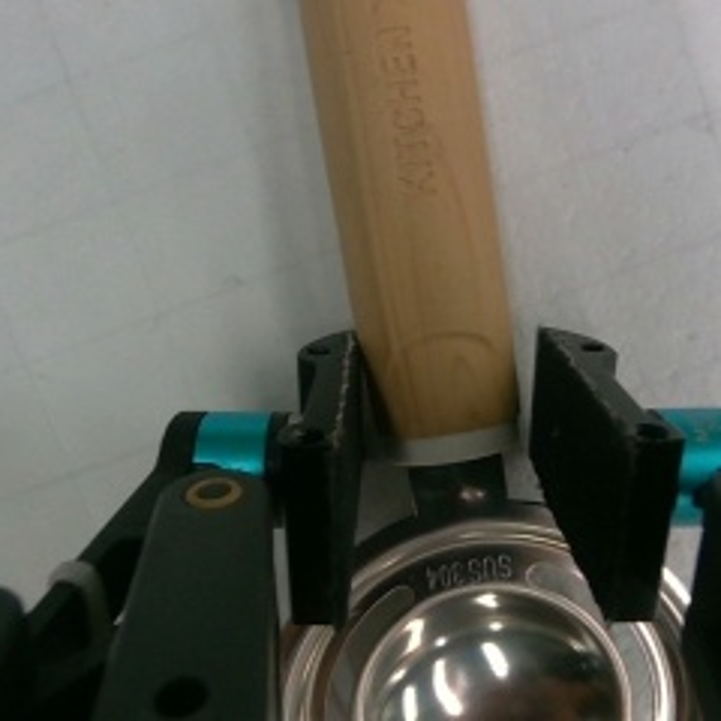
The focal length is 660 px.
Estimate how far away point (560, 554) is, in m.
0.09
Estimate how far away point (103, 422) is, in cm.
10.9
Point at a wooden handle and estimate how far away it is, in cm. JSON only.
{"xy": [389, 46], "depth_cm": 8.0}
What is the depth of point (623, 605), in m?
0.07
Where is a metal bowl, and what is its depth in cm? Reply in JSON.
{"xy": [476, 638], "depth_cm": 8.8}
